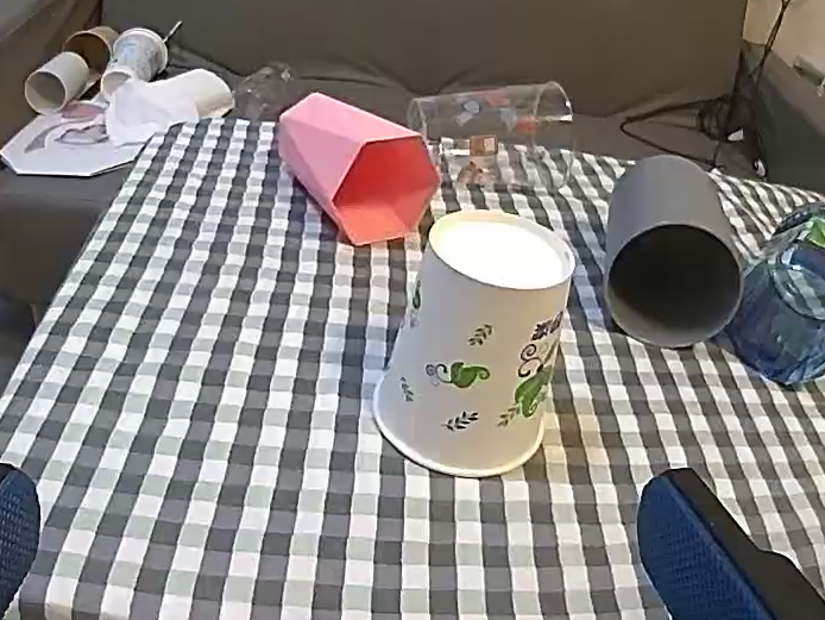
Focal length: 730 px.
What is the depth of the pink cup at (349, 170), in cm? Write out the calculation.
Real size ≈ 6.0 cm
Endpoints: (314, 199), (402, 127)
Apparent size = √((402 - 314)² + (199 - 127)²) = 114 px
Depth = focal length · real size / apparent size = 730 · 6.0 / 114 = 38.4 cm
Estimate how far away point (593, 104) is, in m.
1.212
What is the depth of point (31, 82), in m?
0.999
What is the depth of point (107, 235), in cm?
38.4
